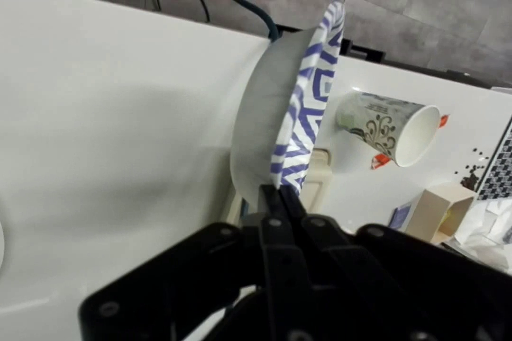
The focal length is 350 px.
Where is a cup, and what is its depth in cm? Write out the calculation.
Position in the image: (395, 123)
Opposite edges: (381, 152), (391, 98)
Span in the image = √((391 − 381)² + (152 − 98)²) = 55 px
Physical span ≈ 7.5 cm
Depth = focal length × physical span ÷ span in the image = 350 × 7.5 ÷ 55 = 47.7 cm
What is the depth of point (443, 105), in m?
0.684
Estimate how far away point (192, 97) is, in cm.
38.3
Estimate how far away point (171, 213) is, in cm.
44.4
